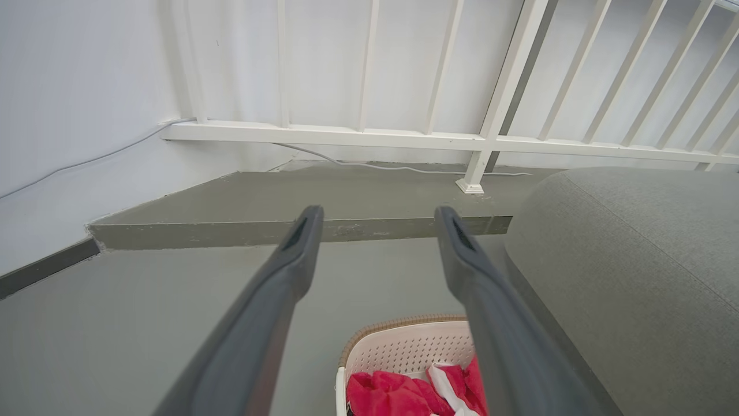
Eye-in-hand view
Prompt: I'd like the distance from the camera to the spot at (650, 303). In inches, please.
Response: 14.4 inches

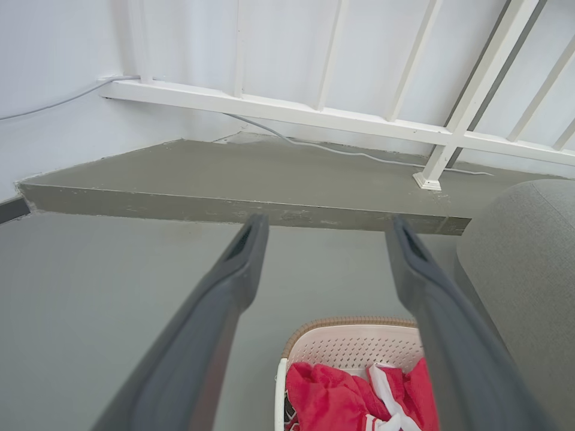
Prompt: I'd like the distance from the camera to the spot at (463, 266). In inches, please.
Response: 23.3 inches

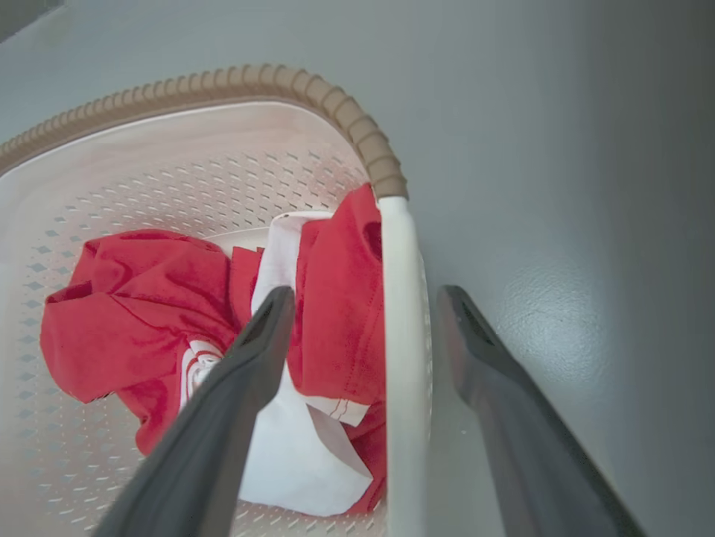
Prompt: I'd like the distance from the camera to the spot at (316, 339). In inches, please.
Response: 6.8 inches

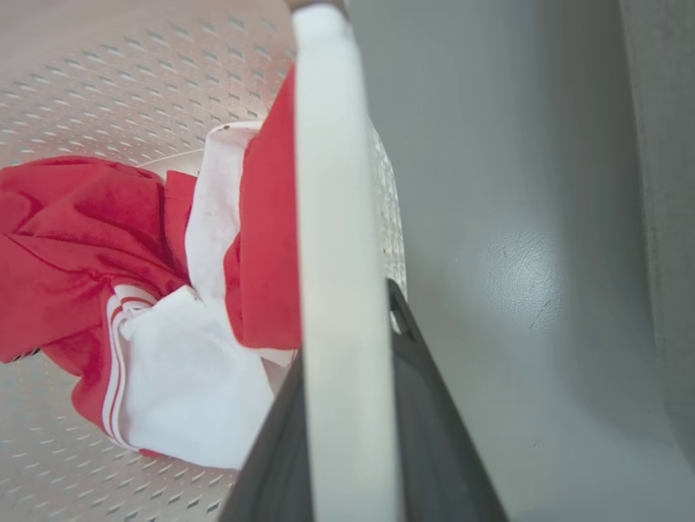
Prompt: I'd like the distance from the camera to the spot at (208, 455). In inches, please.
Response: 7.0 inches

